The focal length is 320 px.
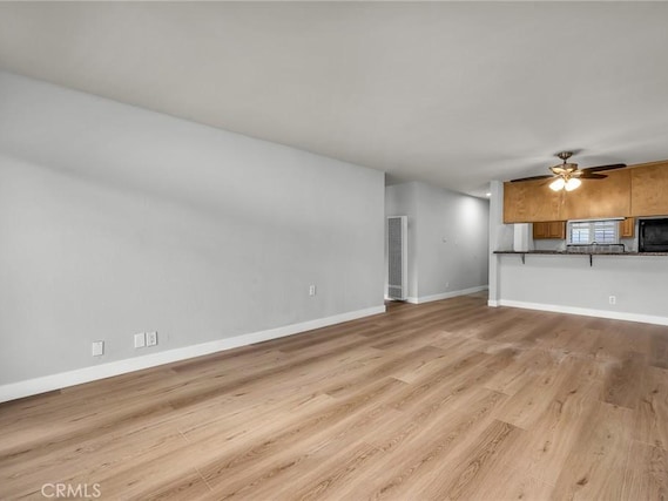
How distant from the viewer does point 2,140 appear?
2.54m

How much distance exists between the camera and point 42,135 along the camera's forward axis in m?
2.69

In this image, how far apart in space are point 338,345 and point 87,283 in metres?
2.54

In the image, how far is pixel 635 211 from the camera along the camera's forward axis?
474cm

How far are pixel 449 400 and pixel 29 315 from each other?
132 inches

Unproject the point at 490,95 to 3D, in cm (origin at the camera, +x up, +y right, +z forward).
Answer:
(133, 134, 270)

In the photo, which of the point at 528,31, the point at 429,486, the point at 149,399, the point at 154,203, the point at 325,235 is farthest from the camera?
the point at 325,235

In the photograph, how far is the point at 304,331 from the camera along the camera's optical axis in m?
4.46

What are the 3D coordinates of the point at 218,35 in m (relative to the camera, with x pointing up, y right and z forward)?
(1.34, -0.71, 2.04)

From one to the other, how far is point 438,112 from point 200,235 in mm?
2746

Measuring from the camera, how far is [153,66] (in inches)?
95.0

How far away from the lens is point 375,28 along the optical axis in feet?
6.30

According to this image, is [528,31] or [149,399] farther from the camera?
[149,399]

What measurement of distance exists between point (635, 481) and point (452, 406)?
3.32 feet

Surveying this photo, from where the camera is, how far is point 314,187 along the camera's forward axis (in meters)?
4.59

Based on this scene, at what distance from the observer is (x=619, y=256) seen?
4901mm

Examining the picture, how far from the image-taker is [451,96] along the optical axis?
2.74 m

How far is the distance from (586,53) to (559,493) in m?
2.63

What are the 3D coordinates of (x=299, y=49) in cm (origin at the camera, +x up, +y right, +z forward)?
(134, -22, 215)

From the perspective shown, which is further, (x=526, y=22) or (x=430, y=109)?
(x=430, y=109)

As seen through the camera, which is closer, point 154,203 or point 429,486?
point 429,486

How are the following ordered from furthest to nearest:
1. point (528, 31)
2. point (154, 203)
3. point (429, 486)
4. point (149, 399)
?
point (154, 203)
point (149, 399)
point (528, 31)
point (429, 486)

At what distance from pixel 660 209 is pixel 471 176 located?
271cm
